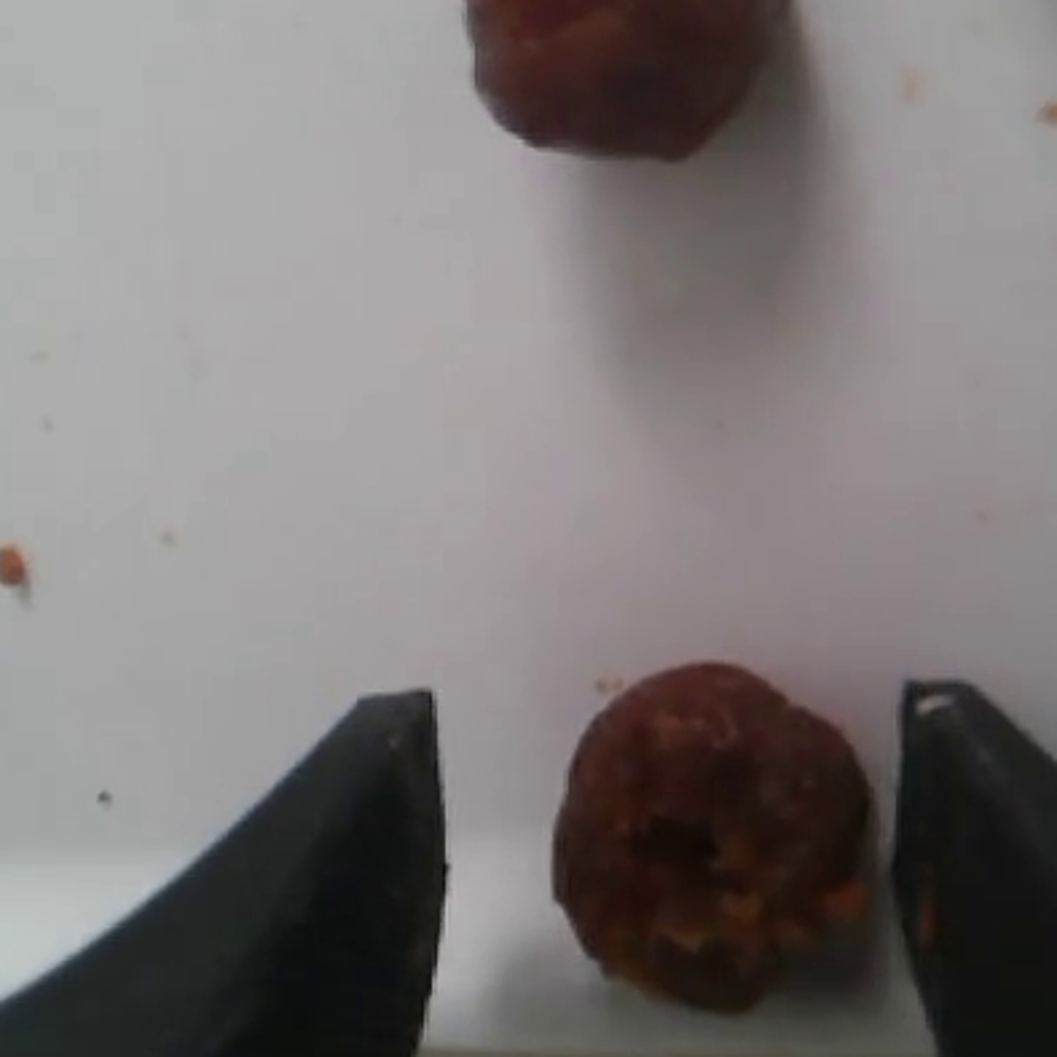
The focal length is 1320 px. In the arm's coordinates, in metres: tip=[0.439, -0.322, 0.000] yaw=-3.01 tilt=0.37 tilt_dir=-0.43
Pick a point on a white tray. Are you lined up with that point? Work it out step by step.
White tray: at (344, 393)
Where the gripper would land: (670, 785)
Gap right in the picture ≈ -0.041 m
Gap up in the picture ≈ 0.032 m
Picture right, in the arm's axes = (cos(yaw), sin(yaw)) = (cos(-3.01), sin(-3.01)) = (-0.991, -0.131)
Picture up, in the arm's axes = (-sin(yaw), cos(yaw)) = (0.131, -0.991)
Move = gap right × picture right + gap up × picture up = -0.041 × (-0.991, -0.131) + 0.032 × (0.131, -0.991) = (0.045, -0.026) m
Target = tip + move = (0.439, -0.322) + (0.045, -0.026) = (0.484, -0.348) m
Length of the move = √(0.045² + (-0.026)²) = 0.052 m
Lined up (within 0.02 m)? 0.052 ≥ 0.02, so no
